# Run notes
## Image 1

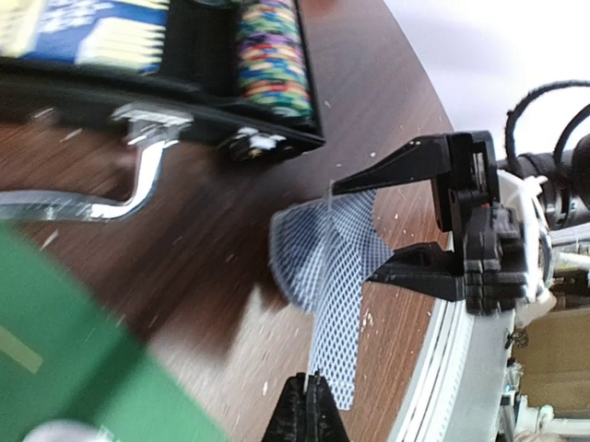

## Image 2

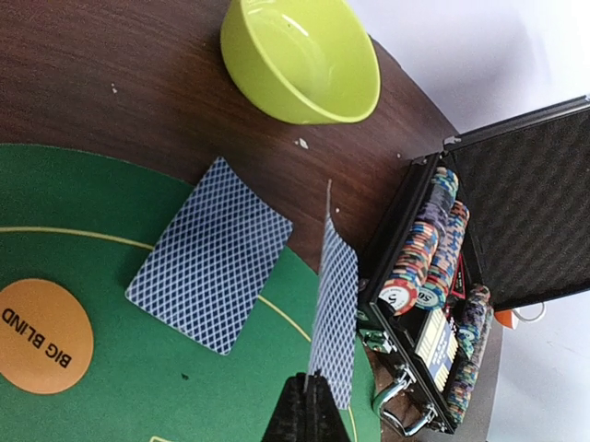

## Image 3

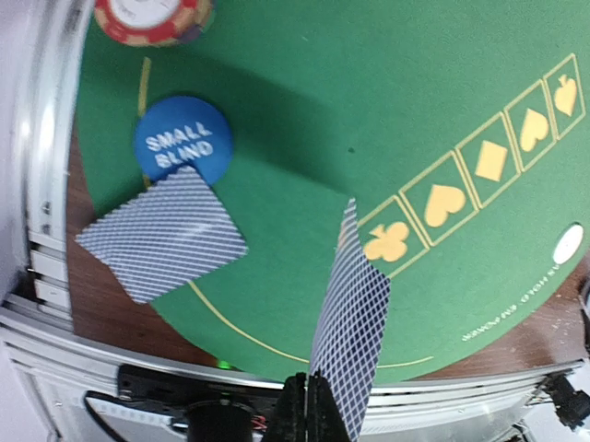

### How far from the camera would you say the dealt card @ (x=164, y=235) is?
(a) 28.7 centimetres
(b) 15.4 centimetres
b

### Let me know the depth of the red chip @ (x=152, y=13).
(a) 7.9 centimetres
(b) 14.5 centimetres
a

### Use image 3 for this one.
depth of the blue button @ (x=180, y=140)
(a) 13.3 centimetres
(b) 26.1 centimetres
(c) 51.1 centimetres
a

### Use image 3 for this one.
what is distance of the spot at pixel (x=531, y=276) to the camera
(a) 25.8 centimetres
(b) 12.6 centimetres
a

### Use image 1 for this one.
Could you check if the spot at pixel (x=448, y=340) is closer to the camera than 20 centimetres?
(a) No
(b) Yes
a

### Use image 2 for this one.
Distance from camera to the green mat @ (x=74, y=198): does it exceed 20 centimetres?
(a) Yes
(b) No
b

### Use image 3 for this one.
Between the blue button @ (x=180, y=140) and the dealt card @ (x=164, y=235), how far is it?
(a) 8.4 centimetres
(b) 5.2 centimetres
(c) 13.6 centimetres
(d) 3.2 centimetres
b

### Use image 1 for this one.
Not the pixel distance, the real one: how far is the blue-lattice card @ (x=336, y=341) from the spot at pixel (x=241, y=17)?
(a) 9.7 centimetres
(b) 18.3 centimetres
b

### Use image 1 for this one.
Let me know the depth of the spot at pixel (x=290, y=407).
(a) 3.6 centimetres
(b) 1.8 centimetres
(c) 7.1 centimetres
c

